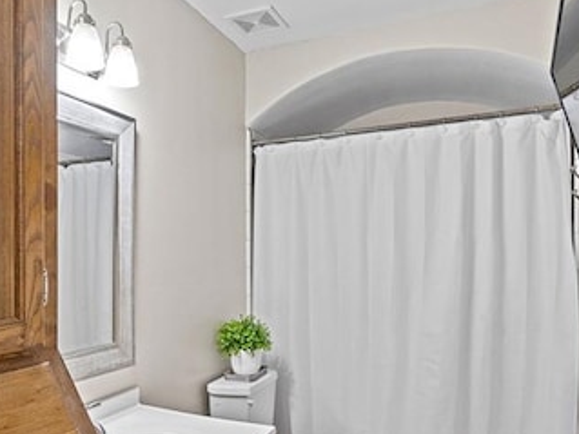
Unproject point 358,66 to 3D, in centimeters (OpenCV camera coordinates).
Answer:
(33, -74, 279)

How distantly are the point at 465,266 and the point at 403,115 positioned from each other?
3.93 ft

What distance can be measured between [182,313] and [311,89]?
4.57ft

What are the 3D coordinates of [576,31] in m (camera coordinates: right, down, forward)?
(0.67, -0.43, 1.37)

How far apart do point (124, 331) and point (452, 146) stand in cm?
168

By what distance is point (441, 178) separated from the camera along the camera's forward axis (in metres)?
2.57

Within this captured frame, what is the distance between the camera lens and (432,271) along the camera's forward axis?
2529 millimetres

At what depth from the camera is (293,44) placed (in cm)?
284

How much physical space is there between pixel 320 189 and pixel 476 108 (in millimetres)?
1135

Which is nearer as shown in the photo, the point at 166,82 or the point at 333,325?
the point at 166,82

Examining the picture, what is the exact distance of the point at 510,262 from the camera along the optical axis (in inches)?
96.0

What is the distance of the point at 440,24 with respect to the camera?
8.57 ft

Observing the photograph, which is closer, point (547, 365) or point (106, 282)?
point (106, 282)

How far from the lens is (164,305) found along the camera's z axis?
2.09 m

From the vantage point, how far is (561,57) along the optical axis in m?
1.56

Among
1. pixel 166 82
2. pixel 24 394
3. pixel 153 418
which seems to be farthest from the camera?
pixel 166 82

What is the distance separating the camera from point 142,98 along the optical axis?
202 cm

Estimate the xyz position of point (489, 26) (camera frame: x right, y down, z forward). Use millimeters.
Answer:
(869, -833, 2550)

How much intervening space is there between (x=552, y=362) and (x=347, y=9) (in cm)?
178

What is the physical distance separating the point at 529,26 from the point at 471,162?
606mm

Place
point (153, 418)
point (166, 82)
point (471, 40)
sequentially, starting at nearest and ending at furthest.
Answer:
point (153, 418) < point (166, 82) < point (471, 40)

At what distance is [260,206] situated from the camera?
113 inches

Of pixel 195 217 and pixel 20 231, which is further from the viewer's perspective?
pixel 195 217
